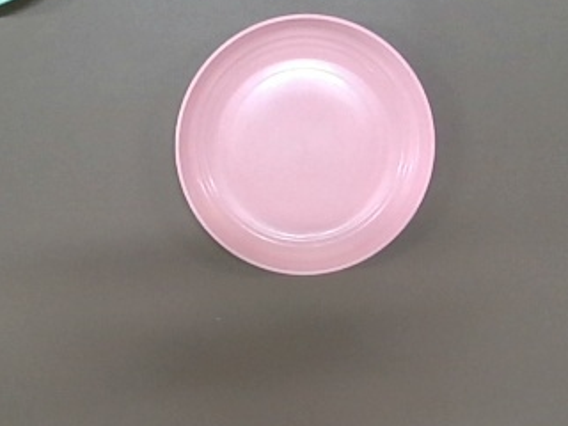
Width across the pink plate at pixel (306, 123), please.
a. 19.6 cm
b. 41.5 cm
a. 19.6 cm
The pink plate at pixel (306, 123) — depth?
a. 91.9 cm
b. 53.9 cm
b. 53.9 cm
